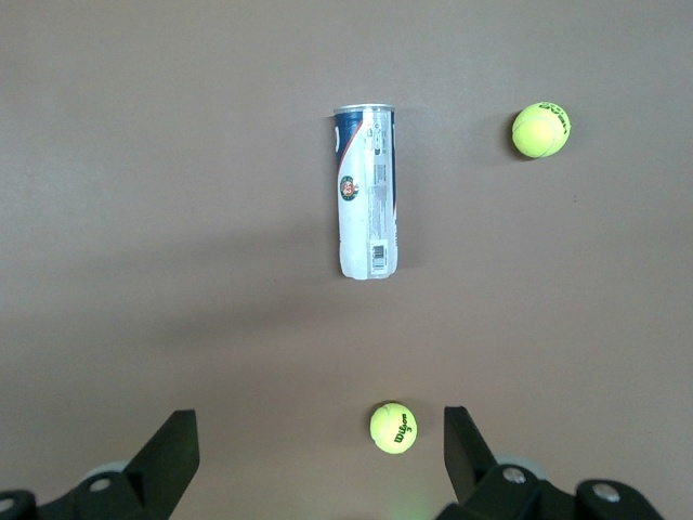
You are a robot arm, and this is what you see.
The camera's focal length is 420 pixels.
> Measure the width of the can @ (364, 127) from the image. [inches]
Approximately 2.8 in.
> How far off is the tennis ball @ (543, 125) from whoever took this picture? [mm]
Roughly 498 mm.
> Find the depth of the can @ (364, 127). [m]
It's roughly 0.478 m from the lens.
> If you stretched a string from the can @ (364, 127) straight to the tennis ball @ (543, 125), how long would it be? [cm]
They're about 21.6 cm apart.
